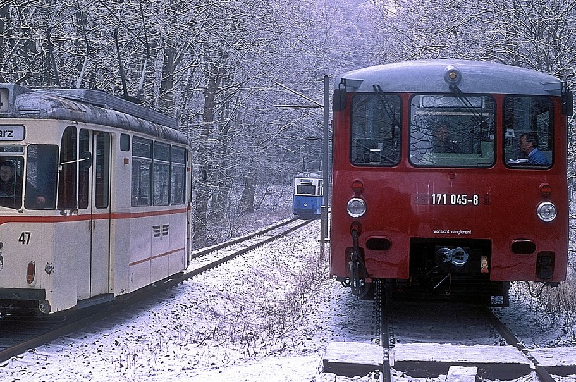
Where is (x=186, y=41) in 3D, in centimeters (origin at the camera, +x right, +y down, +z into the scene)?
(-213, -315, 1826)

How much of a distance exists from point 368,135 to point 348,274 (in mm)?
1601

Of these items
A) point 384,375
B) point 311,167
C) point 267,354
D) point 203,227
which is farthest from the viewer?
point 311,167

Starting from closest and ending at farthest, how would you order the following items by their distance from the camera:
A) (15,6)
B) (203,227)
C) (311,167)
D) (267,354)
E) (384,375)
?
1. (384,375)
2. (267,354)
3. (15,6)
4. (203,227)
5. (311,167)

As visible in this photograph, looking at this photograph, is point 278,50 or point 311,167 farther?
point 311,167

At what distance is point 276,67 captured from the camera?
1101 inches

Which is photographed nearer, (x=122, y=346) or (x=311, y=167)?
(x=122, y=346)

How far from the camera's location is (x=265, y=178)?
1953 inches

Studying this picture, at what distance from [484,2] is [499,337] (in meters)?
8.74

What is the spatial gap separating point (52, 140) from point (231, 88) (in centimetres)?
1586

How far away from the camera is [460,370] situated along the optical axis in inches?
283

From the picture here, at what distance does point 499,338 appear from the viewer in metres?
9.57

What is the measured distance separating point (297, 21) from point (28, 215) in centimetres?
1892

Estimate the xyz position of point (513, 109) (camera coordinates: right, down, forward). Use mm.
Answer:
(2539, -922, 9896)

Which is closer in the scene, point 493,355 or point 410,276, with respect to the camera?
point 493,355

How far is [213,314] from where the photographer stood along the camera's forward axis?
13.2 meters

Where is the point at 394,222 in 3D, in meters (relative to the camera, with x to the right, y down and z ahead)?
(1.19, 0.35, 9.75)

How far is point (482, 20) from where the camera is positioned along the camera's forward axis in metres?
16.4

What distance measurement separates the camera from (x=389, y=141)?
992 centimetres

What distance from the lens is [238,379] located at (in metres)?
7.43

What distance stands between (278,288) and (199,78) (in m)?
11.0

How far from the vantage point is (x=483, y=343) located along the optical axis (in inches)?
368

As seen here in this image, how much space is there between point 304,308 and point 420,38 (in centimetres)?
884
